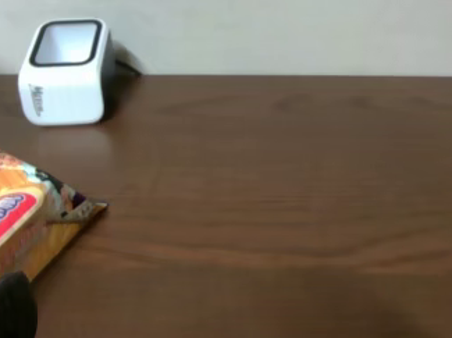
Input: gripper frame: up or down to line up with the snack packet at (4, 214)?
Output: down
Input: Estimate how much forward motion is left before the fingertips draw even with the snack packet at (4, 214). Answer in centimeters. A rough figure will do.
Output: approx. 17 centimeters
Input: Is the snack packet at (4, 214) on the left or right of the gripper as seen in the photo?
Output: left
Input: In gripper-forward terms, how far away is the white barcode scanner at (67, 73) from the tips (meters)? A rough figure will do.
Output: approx. 0.38 meters
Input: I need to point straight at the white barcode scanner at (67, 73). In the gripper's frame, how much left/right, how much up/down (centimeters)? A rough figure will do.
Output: left: 20 centimeters; down: 6 centimeters
